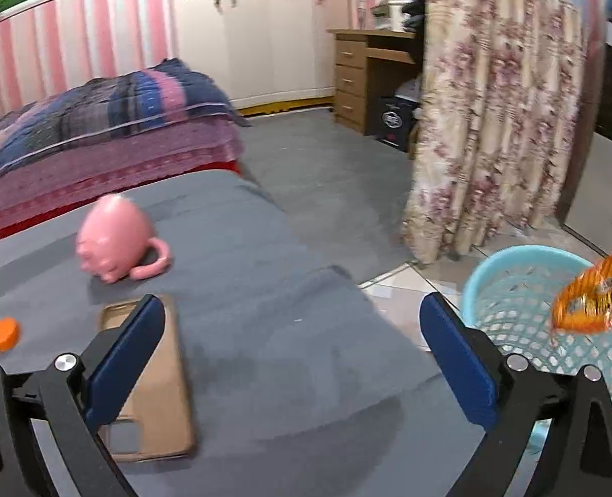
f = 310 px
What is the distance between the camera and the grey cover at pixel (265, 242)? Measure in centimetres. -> ~33.8 cm
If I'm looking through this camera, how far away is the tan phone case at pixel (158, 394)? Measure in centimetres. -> ~19.7 cm
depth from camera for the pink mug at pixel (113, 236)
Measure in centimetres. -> ~26.8 cm
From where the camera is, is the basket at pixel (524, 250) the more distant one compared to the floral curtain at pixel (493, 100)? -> no
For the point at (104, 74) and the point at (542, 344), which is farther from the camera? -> the point at (104, 74)
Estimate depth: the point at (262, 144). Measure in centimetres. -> ~193.9 cm
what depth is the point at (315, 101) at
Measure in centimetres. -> ~265.5 cm
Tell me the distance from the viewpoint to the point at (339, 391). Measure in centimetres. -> ~21.0 cm
